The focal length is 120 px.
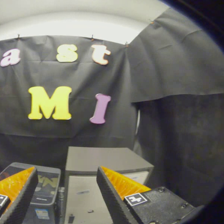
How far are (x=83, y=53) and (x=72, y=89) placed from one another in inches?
14.68

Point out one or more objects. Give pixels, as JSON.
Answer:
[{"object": "washing machine", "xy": [41, 200]}]

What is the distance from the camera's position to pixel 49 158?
2.358ft

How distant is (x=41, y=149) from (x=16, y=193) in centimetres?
79.7

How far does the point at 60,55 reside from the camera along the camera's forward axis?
29.59 inches

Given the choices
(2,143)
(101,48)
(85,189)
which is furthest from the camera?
(101,48)

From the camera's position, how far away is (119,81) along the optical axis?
97.6 centimetres

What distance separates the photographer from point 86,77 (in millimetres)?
820

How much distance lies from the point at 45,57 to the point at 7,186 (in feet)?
3.071

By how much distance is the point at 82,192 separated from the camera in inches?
13.83

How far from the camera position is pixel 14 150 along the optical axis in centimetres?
60.4

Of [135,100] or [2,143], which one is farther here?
[135,100]

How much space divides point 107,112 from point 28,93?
23.58 inches

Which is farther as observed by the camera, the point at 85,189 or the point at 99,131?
the point at 99,131

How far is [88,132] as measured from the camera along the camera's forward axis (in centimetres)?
84.5

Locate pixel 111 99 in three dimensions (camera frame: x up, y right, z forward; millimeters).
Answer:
(110, -1, 932)

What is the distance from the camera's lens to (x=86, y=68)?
2.716ft

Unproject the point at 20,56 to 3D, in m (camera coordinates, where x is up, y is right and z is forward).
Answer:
(0.523, -0.625, 0.616)
